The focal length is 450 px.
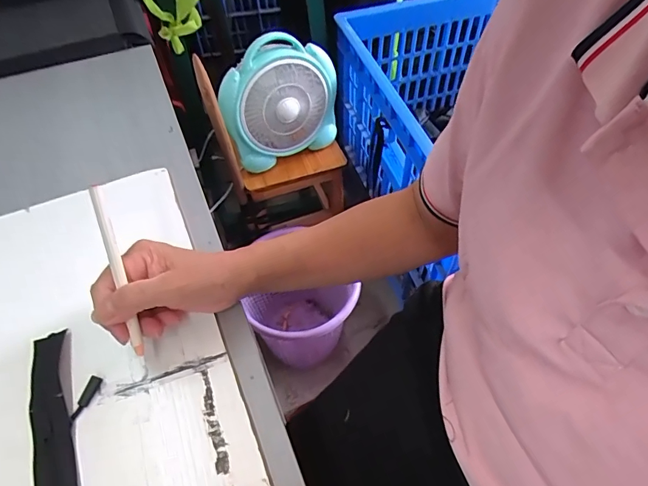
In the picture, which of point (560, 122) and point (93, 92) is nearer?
point (560, 122)

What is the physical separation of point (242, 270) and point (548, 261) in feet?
0.769

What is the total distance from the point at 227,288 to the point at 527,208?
236 mm

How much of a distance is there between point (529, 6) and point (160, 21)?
31.24 inches

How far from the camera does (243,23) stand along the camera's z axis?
1.570m

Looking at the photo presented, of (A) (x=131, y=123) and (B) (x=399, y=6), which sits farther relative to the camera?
(B) (x=399, y=6)

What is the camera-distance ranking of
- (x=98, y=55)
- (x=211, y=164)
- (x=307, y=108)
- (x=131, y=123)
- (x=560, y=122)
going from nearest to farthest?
(x=560, y=122)
(x=98, y=55)
(x=131, y=123)
(x=307, y=108)
(x=211, y=164)

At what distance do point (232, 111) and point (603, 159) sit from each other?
2.457ft

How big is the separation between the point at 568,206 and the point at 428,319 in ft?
0.907

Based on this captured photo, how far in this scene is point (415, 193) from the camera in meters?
0.442

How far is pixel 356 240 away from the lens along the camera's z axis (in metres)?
0.428

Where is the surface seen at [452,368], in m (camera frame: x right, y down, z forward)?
(0.116, 0.113, 0.401)

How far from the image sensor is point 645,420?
0.220m

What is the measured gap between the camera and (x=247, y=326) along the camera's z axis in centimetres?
40.8

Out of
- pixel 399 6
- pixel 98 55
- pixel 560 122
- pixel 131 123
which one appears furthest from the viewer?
pixel 399 6

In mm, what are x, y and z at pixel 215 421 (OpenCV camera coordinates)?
(-84, 139, 348)

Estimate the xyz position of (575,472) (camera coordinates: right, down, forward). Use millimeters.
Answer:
(149, 136, 264)

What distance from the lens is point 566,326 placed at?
254mm

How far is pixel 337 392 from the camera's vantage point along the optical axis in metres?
0.514

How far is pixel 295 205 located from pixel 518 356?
1104 millimetres

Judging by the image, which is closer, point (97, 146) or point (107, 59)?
point (107, 59)

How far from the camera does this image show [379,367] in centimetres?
50.9

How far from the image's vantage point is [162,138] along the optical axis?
85.3cm
